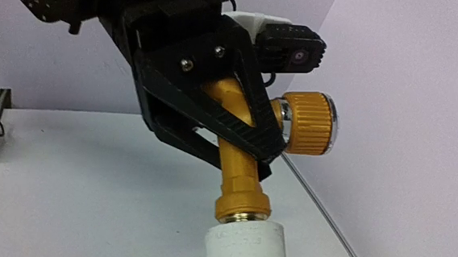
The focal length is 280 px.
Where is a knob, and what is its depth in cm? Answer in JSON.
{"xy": [310, 123], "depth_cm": 14.6}
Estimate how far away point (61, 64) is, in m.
0.526
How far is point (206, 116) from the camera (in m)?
0.139
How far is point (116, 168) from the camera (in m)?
0.506
